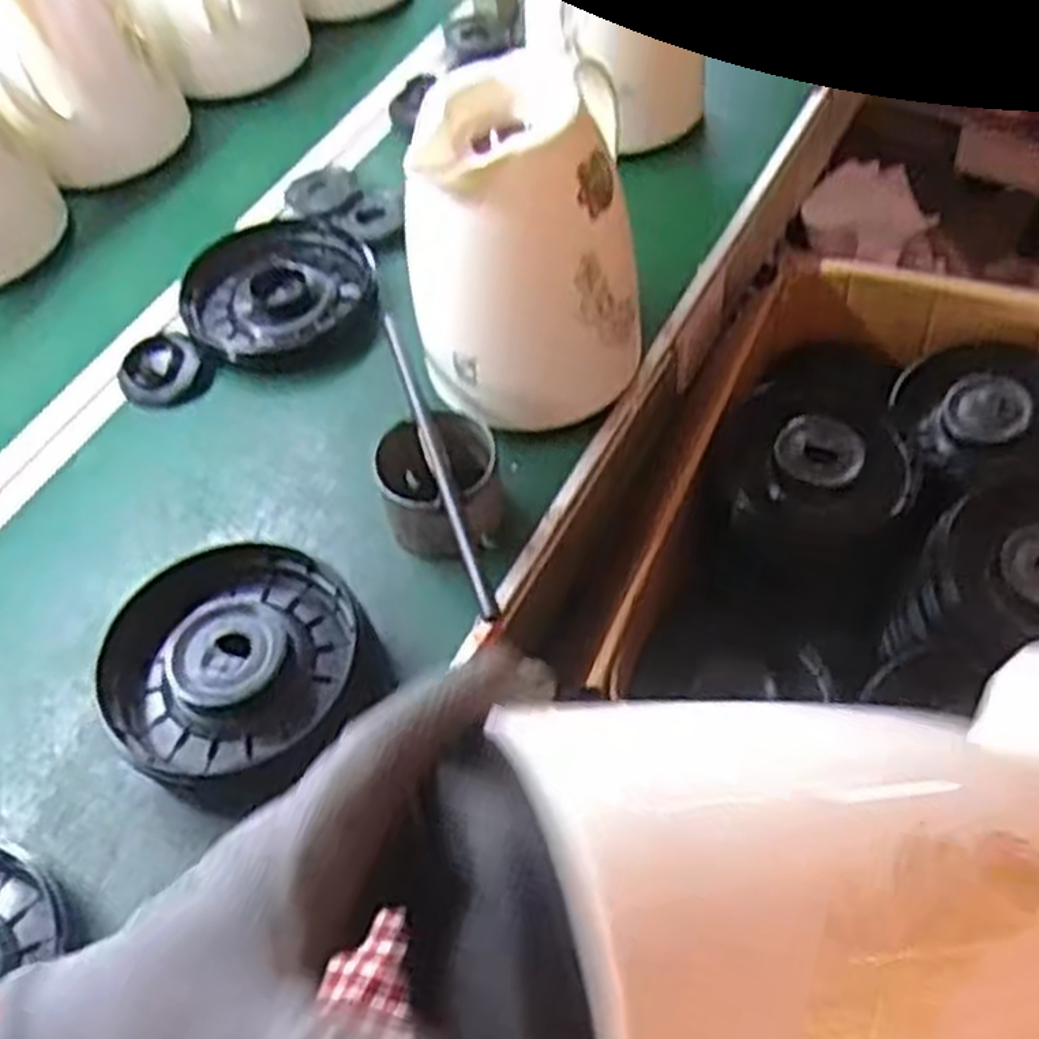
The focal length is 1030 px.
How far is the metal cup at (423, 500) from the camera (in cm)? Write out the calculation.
Edges: (438, 409), (438, 560)
True span ≈ 8.9 cm
Span in pixels = 560 - 409 = 151 px
Distance = focal length × true span / span in pixels = 1030 × 8.9 / 151 = 60.7 cm
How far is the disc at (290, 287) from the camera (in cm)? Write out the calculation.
Edges: (179, 295), (377, 295)
True span ≈ 14.3 cm
Span in pixels = 377 - 179 = 198 px
Distance = focal length × true span / span in pixels = 1030 × 14.3 / 198 = 74.4 cm
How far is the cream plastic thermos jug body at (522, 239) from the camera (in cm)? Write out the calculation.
Edges: (495, 56), (545, 431)
True span ≈ 23.0 cm
Span in pixels = √((545 - 495)² + (431 - 56)²) = 378 px
Distance = focal length × true span / span in pixels = 1030 × 23.0 / 378 = 62.7 cm
